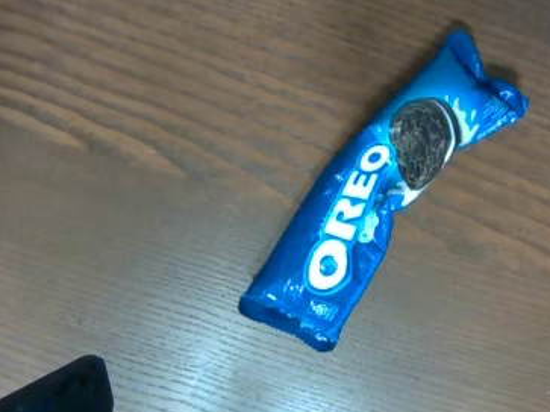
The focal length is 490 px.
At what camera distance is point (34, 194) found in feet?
1.03

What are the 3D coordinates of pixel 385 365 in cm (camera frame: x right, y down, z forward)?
(6.8, 9.8, 29.4)

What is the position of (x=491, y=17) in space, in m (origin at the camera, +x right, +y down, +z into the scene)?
(0.127, -0.111, 0.276)

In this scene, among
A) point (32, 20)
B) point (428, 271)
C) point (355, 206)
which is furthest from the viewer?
point (32, 20)

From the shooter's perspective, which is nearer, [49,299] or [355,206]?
[355,206]

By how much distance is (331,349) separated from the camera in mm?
285

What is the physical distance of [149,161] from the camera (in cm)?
30.4

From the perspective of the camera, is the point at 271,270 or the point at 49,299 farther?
the point at 49,299

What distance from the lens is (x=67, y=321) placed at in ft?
1.03

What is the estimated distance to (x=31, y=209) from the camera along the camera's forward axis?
314 mm

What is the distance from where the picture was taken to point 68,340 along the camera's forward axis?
1.037 feet

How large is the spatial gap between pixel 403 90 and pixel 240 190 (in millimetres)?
111

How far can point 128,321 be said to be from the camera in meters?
0.31

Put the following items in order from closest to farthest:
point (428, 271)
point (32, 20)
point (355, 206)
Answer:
point (355, 206)
point (428, 271)
point (32, 20)

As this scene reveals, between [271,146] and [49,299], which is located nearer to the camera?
[271,146]

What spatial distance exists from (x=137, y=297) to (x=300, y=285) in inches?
4.09

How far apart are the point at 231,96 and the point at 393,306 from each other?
0.16 metres

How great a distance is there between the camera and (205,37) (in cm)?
29.7

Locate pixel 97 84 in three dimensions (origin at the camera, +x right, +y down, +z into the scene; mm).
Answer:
(-103, -72, 306)

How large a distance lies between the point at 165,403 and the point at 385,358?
5.42 inches

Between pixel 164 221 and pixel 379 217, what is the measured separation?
5.08 inches

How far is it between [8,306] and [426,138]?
267 mm

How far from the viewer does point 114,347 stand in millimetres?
313
